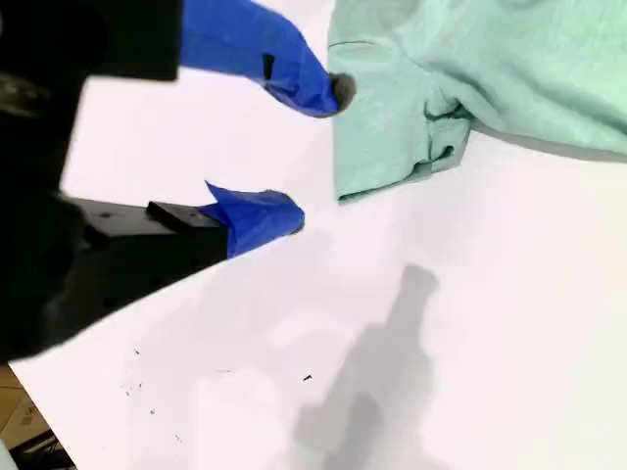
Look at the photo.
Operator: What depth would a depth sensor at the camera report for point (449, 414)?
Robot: 12.6 centimeters
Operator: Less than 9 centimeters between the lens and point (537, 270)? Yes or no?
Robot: no
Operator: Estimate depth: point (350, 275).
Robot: 15.7 centimeters
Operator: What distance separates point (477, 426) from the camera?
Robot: 12.0 centimeters
